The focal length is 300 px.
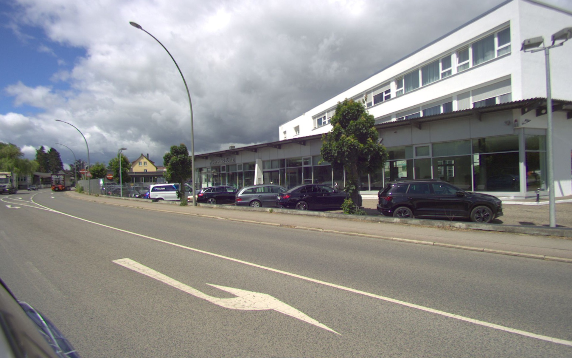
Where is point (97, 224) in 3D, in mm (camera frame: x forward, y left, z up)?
(11097, 6865, -1699)

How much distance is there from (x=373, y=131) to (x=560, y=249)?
708 cm

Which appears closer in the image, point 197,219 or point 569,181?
point 197,219

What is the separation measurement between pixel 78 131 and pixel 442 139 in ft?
145

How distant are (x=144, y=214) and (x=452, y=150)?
62.1 feet

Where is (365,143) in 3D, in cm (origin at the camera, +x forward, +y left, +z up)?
(1205, -340, 134)

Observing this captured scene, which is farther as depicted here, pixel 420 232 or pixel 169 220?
pixel 169 220

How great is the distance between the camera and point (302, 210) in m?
15.2

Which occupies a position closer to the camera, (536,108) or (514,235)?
(514,235)

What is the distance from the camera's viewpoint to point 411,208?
36.4 feet

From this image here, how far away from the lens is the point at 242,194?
56.1ft

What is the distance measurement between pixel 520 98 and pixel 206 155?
31.5 meters

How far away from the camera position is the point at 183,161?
2468 centimetres

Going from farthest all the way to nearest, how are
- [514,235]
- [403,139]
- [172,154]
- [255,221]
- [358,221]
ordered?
[172,154] → [403,139] → [255,221] → [358,221] → [514,235]

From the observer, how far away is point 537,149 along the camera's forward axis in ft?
55.5

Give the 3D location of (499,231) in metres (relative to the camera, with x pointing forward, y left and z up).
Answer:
(8.01, -5.86, -1.40)

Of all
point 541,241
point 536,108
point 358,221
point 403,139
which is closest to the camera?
point 541,241

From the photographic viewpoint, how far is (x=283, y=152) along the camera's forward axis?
98.2ft

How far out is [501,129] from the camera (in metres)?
17.0

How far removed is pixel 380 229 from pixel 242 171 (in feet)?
90.4

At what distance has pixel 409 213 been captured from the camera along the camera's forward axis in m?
11.1

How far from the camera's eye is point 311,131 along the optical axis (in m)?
40.5

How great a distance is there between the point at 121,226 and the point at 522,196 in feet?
65.6
